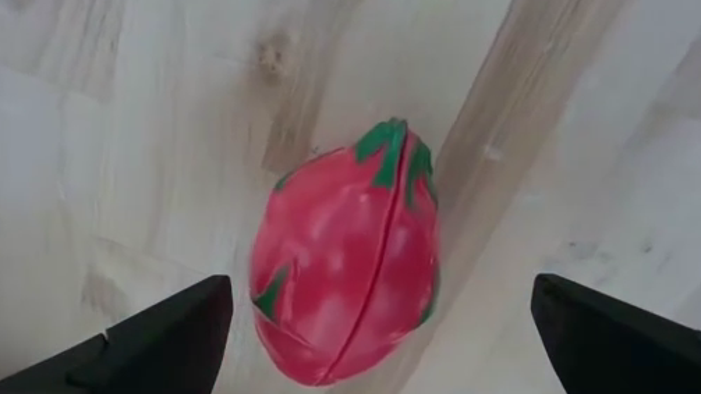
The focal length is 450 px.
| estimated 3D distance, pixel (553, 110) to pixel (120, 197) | 132 mm |
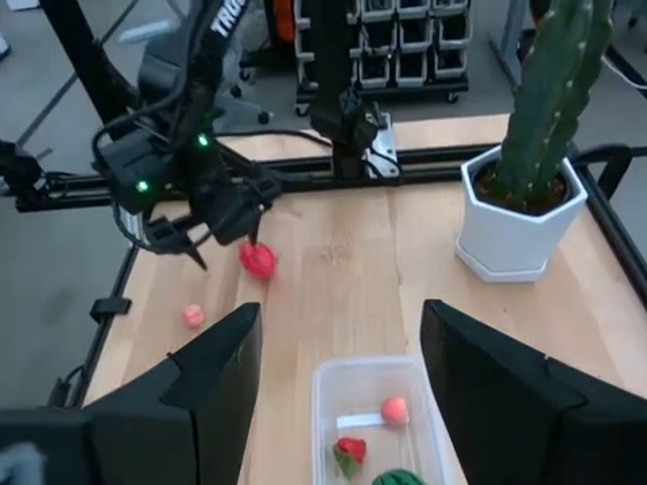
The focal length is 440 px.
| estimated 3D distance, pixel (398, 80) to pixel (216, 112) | 2043 mm |
